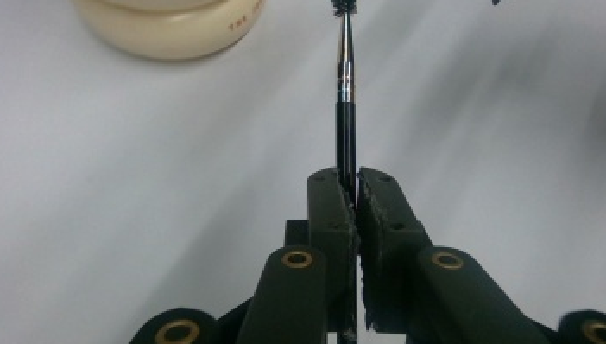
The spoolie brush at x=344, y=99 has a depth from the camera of 97 mm.
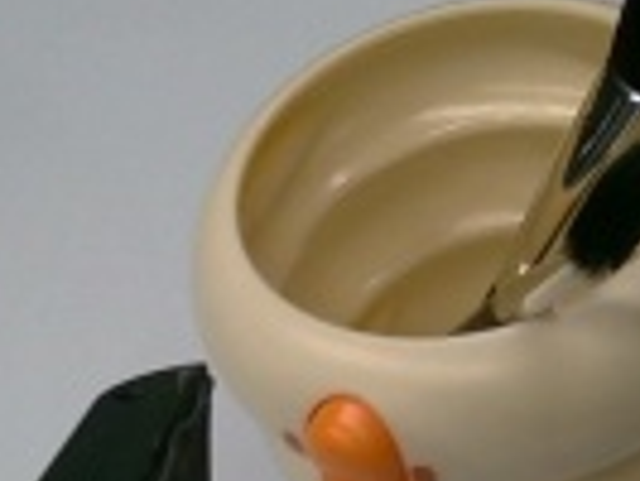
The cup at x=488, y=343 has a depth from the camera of 148 mm.
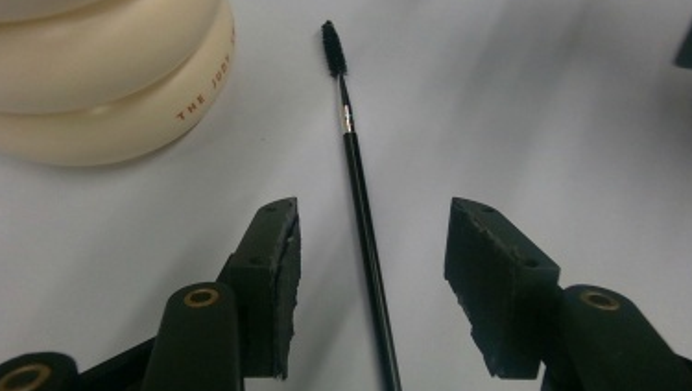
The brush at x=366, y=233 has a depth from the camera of 152 mm.
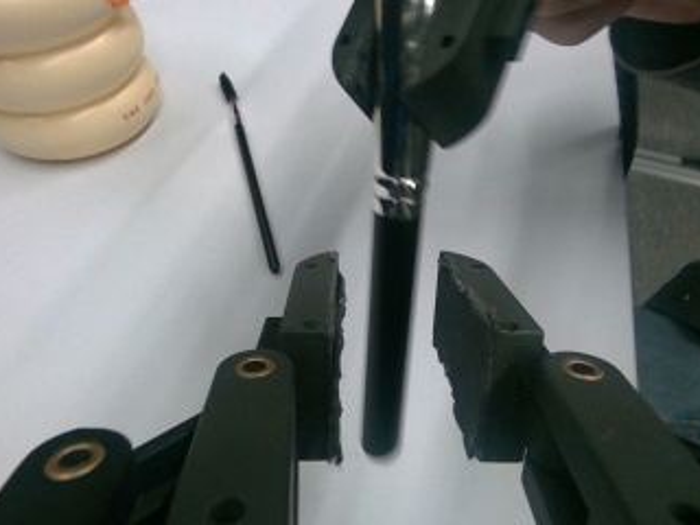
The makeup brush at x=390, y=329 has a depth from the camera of 94 mm.
